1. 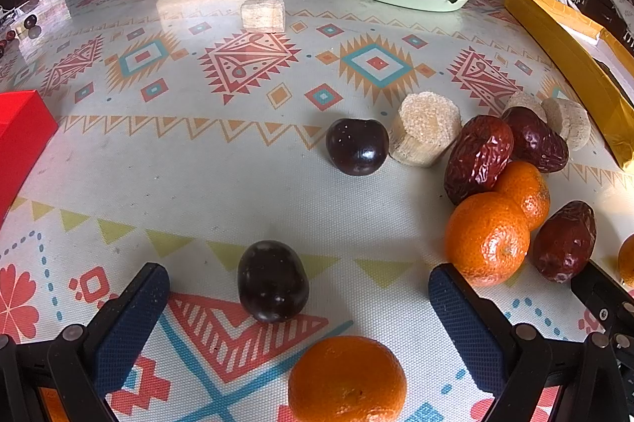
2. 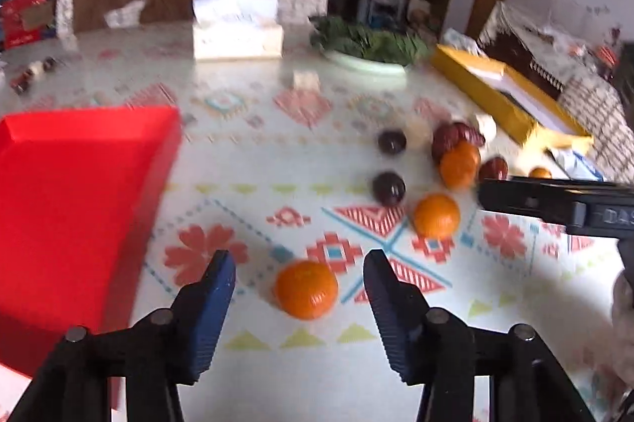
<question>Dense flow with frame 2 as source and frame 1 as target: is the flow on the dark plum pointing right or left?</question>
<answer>Left</answer>
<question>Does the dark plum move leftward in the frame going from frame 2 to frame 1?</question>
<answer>Yes</answer>
